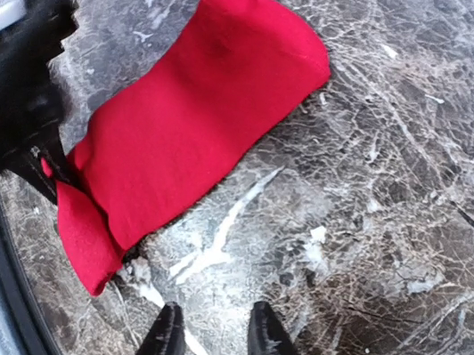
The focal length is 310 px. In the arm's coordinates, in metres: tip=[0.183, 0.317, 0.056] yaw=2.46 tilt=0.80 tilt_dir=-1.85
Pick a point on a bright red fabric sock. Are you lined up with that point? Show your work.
Bright red fabric sock: pixel (245, 60)
Going straight down, the gripper lands at: (260, 293)
Offset right in the image ≈ -0.002 m
Offset up in the image ≈ 0.104 m
Image right, in the arm's axes = (cos(yaw), sin(yaw)) = (cos(2.46), sin(2.46)) = (-0.777, 0.630)
Image up, in the arm's axes = (-sin(yaw), cos(yaw)) = (-0.630, -0.777)
Move = offset right × image right + offset up × image up = -0.002 × (-0.777, 0.630) + 0.104 × (-0.630, -0.777) = (-0.064, -0.082) m
New position = tip + move = (0.183, 0.317) + (-0.064, -0.082) = (0.119, 0.235) m
Distance to move = √((-0.064)² + (-0.082)²) = 0.104 m
Lined up (within 0.02 m)? 0.104 ≥ 0.02, so no
